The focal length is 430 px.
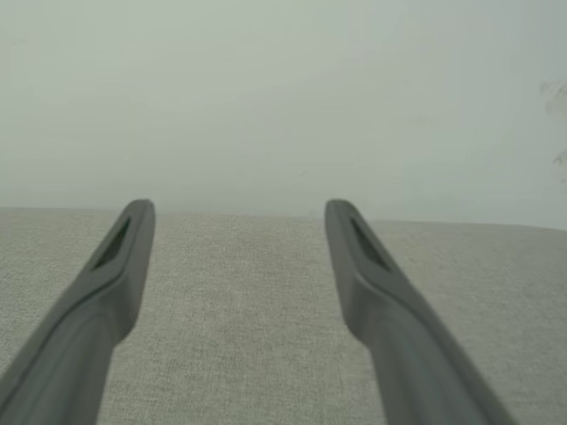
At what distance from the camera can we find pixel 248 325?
1.016ft

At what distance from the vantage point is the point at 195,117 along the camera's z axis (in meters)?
0.613

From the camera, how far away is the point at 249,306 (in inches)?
12.95

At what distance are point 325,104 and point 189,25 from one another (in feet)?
0.709

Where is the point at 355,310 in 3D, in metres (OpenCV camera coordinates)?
(0.014, 0.019, 0.087)

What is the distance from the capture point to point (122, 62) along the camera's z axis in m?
0.581

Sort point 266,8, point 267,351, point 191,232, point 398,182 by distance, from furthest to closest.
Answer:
point 398,182, point 266,8, point 191,232, point 267,351

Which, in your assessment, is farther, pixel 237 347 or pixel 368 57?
pixel 368 57

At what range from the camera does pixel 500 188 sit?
0.652 meters

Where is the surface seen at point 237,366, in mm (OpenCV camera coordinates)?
(-29, 98, 276)

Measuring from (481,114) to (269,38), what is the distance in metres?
0.308

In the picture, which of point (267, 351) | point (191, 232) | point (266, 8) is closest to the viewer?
point (267, 351)

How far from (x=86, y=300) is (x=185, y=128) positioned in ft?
1.880

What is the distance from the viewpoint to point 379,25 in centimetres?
55.8

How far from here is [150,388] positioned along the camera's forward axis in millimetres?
257

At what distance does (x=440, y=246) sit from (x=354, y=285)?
0.376m

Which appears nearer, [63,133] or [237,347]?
[237,347]

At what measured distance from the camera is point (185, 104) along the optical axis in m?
0.605

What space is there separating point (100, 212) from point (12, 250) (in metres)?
0.115

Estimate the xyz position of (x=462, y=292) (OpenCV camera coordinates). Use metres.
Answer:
(0.143, 0.064, 0.364)

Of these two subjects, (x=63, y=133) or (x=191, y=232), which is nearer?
(x=191, y=232)

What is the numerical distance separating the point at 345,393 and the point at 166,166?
1.559ft

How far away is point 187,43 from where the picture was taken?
0.568 metres
